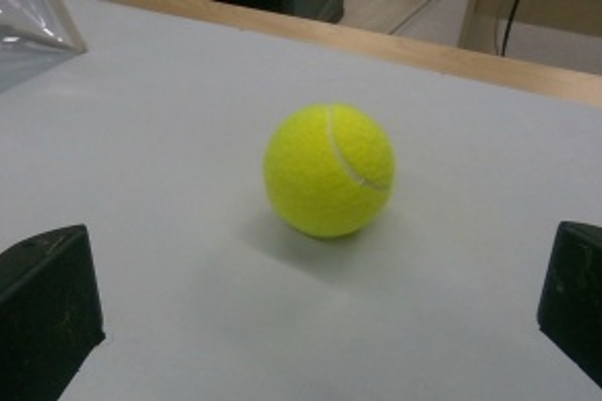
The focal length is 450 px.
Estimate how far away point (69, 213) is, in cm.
26.1
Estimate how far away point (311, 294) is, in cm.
21.1
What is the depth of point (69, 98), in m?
0.360
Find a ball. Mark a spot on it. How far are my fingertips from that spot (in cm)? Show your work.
Where the fingertips would meet: pixel (322, 274), depth: about 11.2 cm
Ball: pixel (327, 172), depth: about 20.0 cm
Forward = object depth - fingertip depth = 20.0 - 11.2 = 8.8 cm
Right of the fingertips: about 0.9 cm
Down from the fingertips: about -4.0 cm
Distance = sqrt(forward^2 + right^2 + down^2) = sqrt(8.8^2 + 0.9^2 + (-4.0)^2) = 9.7 cm
